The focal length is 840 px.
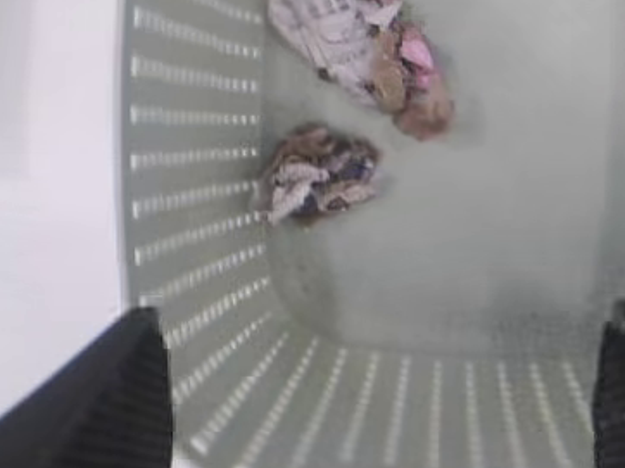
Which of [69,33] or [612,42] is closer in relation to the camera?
[612,42]

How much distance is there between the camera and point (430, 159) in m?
0.271

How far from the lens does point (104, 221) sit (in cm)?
29.2

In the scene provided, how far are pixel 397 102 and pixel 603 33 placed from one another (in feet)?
0.233

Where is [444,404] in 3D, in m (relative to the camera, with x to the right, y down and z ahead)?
(0.038, 0.048, 0.244)

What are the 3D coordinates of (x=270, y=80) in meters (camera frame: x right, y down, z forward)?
(-0.014, -0.049, 0.271)

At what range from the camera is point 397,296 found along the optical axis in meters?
0.277

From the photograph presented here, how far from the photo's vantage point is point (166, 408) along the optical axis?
0.120m

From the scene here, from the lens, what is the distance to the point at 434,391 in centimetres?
25.3

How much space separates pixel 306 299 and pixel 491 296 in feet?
0.197

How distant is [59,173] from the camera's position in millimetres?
293

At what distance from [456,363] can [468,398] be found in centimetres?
2.2

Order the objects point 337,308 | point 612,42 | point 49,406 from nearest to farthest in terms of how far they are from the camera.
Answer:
point 49,406 < point 612,42 < point 337,308

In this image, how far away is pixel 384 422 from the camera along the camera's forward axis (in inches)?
9.23

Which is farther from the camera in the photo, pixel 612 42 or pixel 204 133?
pixel 612 42

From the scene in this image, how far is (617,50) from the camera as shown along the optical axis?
0.845ft

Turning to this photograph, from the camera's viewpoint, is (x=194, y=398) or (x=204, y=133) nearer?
(x=194, y=398)

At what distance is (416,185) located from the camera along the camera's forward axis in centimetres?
27.2

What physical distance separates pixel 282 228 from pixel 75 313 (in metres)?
0.077

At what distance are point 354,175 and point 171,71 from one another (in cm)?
7.1

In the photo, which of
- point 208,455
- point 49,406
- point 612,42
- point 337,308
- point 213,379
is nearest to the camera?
point 49,406

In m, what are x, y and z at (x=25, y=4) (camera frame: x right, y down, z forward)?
(-0.096, -0.077, 0.289)

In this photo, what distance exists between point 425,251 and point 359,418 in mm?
63
